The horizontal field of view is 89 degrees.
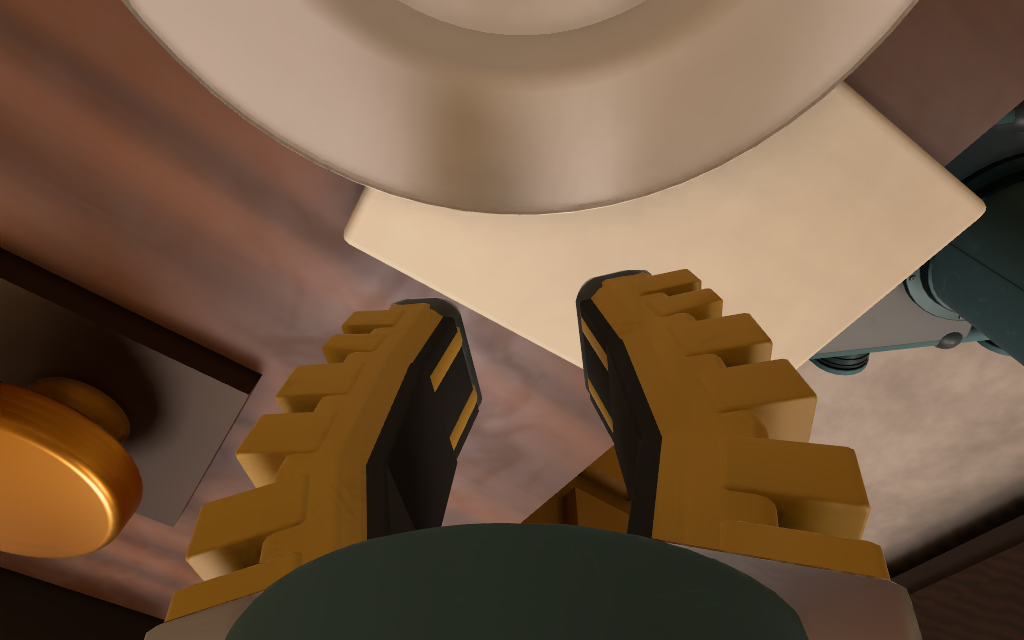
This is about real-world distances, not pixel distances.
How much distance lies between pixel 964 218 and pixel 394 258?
19.3 centimetres

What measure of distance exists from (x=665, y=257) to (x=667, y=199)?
21 mm

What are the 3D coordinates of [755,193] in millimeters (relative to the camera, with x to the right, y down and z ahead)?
(80, -41, 171)

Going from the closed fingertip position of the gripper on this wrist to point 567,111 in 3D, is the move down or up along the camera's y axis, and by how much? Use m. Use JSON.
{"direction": "up", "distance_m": 0.063}

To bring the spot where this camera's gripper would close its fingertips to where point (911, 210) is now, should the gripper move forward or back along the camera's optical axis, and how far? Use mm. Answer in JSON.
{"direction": "forward", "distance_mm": 55}

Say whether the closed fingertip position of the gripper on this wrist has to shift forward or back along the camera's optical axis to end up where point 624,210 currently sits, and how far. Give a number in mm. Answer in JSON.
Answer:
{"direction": "forward", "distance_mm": 58}

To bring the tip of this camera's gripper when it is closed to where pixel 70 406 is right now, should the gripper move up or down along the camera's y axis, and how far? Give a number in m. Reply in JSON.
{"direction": "down", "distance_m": 0.022}

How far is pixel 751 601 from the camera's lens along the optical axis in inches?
1.76

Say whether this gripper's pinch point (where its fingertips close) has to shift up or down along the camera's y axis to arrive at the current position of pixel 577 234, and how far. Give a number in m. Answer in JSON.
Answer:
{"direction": "up", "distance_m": 0.041}

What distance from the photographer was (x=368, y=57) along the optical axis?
126 millimetres

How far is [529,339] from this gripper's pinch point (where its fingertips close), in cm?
8.9

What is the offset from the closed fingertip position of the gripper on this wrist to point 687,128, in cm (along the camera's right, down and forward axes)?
(4.1, -5.9, 1.4)

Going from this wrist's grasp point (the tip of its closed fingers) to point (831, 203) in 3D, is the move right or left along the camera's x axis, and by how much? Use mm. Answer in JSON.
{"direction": "right", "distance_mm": 102}

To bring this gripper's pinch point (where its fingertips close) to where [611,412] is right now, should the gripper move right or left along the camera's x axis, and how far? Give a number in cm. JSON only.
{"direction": "right", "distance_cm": 1.7}

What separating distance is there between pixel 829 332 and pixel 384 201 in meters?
0.172

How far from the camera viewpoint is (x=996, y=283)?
1.587ft

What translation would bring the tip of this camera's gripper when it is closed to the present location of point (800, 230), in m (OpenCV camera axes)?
(0.095, -0.041, 0.060)

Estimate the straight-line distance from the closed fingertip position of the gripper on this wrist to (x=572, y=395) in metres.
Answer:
0.132

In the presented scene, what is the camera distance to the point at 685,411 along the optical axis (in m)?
0.076

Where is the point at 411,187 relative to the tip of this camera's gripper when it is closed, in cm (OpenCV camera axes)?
(-2.9, -4.5, 1.7)
